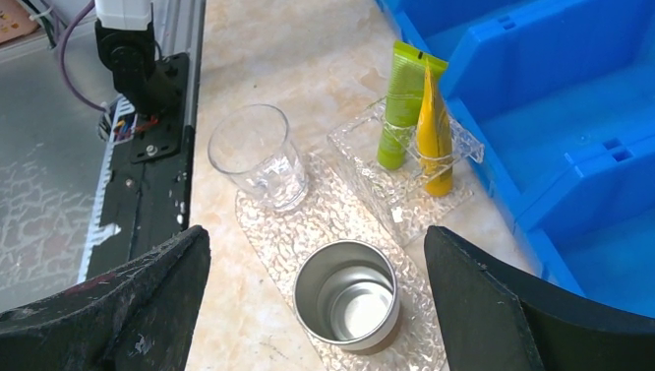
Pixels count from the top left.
Is the point at (x=496, y=281) at a shallower depth than the point at (x=411, y=354)?
Yes
Measure the straight-line distance from the point at (x=648, y=55) to the point at (x=249, y=147). (Unit: m)
0.422
How far does the point at (x=349, y=118) sit from the point at (x=496, y=281) in m?
0.426
For my depth test, please say which of the point at (x=648, y=55) and the point at (x=488, y=321) is the farther object.
point at (x=648, y=55)
